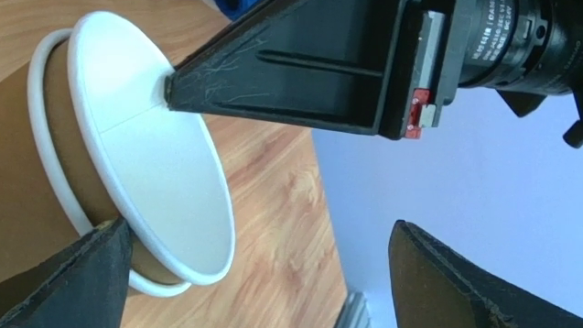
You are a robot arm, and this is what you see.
Query: What is the direct line distance between the inner cup @ x=152, y=152 and pixel x=509, y=153?
Result: 645 mm
Query: For the log: distance between pixel x=577, y=27 and pixel x=566, y=250?
Result: 580 mm
Query: Which of the inner cup @ x=152, y=152 and pixel x=577, y=27 is at the front, depth-wise?
Result: The inner cup @ x=152, y=152
Query: Is pixel x=109, y=174 further back in the scene than pixel x=566, y=250?
Result: No
Query: Is it the case that pixel x=402, y=244 lies farther from the camera than pixel x=509, y=153?
Result: No
